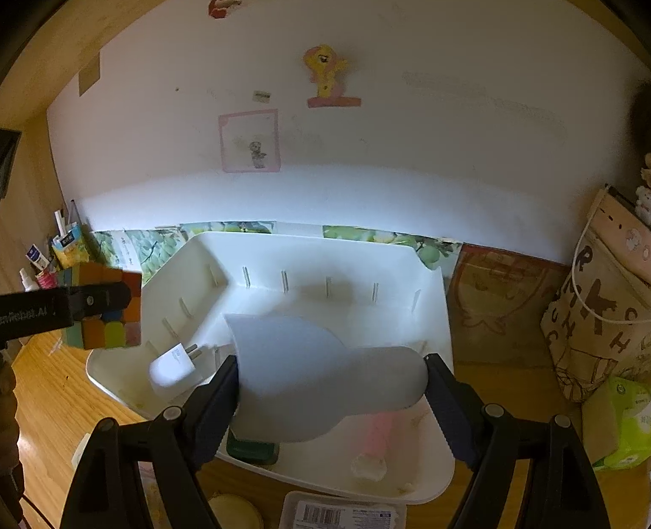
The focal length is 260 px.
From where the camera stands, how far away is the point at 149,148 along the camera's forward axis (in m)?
0.276

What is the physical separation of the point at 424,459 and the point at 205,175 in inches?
14.46

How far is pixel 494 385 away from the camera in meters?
0.220

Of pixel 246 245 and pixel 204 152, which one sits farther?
pixel 246 245

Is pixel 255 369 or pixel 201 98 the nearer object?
pixel 255 369

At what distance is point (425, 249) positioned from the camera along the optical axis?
0.276m

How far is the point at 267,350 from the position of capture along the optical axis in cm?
9.7

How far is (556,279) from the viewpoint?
0.247 metres

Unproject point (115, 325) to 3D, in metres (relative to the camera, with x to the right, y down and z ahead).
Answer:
(-0.141, 0.037, 0.130)

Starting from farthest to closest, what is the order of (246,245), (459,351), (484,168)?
(246,245) → (459,351) → (484,168)

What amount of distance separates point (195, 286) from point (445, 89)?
14.80 inches

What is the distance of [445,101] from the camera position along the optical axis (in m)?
0.189

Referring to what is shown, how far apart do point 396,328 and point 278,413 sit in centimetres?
23.2

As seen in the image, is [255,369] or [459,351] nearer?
[255,369]

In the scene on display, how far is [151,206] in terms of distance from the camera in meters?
0.331

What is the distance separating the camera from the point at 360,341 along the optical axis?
0.285 meters

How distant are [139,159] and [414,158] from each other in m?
0.363

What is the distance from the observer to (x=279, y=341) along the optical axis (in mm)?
98

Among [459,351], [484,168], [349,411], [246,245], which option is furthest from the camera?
[246,245]

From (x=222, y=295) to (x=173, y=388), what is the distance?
0.531 ft

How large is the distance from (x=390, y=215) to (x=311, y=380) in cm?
21.2

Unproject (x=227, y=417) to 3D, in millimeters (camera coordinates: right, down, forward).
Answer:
(-38, 57, 82)

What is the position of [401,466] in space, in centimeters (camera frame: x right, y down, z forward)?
(6.0, 15.9, 15.6)
